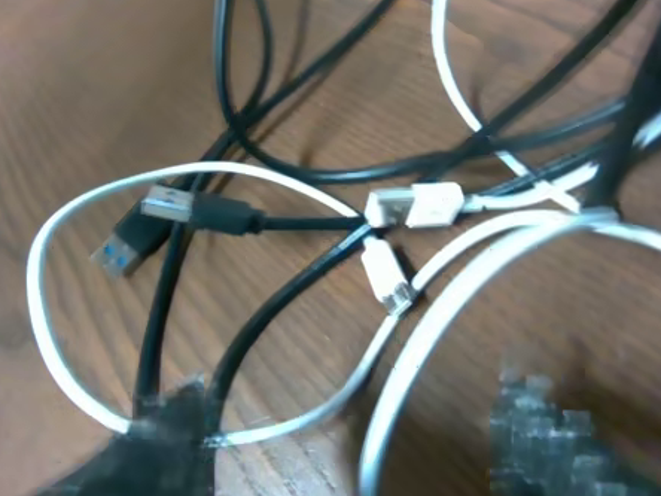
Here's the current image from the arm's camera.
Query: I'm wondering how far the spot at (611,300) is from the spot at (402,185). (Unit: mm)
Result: 73
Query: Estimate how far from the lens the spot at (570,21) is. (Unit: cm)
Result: 17.7
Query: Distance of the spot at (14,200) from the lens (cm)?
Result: 23.9
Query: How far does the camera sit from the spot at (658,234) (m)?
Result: 0.129
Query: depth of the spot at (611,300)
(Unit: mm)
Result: 125
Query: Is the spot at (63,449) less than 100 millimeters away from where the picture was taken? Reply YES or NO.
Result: NO
